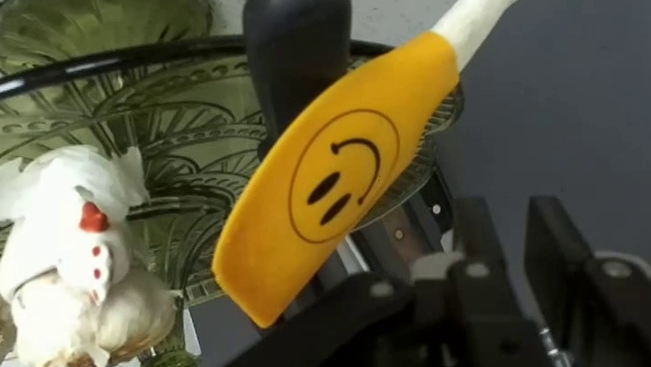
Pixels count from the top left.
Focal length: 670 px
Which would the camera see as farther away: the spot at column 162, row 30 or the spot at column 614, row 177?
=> That's the spot at column 614, row 177.
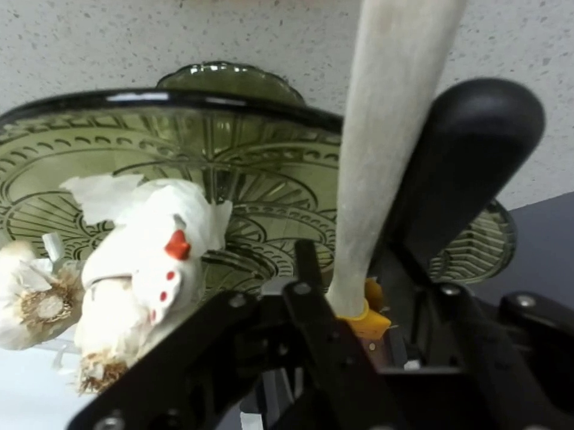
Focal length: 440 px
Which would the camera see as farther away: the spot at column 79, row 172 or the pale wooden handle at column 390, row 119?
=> That's the spot at column 79, row 172.
